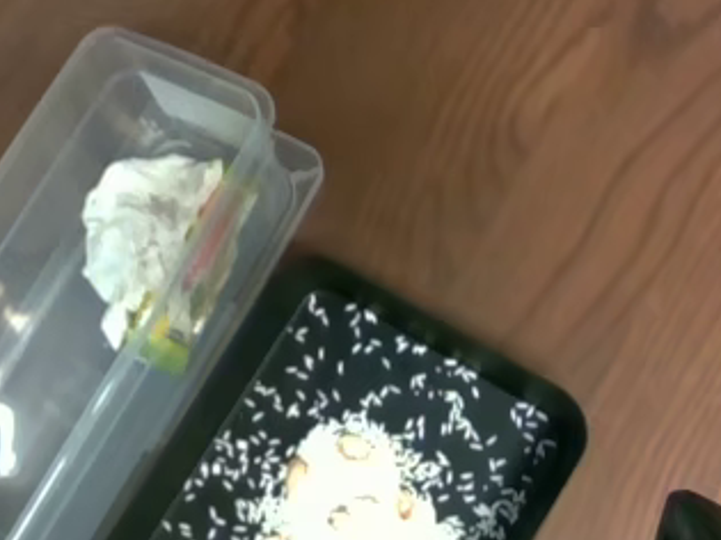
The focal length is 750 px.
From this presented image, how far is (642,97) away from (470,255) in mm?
140

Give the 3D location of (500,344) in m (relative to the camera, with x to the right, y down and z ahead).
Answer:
(0.078, 0.042, 0.433)

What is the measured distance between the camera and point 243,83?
0.395 metres

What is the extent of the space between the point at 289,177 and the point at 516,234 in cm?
14.3

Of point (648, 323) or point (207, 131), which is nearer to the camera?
point (648, 323)

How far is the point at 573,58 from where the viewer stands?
0.481m

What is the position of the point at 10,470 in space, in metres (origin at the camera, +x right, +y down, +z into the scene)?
(-0.222, 0.127, 0.445)

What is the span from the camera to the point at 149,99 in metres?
0.460

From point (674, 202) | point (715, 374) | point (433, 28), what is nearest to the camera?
point (715, 374)

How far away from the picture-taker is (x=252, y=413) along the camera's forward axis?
43.8 centimetres

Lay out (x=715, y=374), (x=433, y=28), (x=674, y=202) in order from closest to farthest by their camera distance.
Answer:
(x=715, y=374), (x=674, y=202), (x=433, y=28)

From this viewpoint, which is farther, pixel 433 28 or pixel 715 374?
pixel 433 28

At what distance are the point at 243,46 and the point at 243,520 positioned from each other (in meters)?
0.320

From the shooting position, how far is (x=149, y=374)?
0.425m

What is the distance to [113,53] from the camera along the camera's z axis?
0.425m

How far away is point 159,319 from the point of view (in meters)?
0.404

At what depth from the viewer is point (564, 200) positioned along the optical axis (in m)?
0.453

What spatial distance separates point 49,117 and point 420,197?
22.6 centimetres

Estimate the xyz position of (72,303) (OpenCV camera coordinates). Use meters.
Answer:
(-0.190, 0.022, 0.471)

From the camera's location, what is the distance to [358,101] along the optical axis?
0.495 m

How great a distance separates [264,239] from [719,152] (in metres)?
0.267

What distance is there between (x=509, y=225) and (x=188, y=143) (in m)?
0.205

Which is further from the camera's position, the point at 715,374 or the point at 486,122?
the point at 486,122
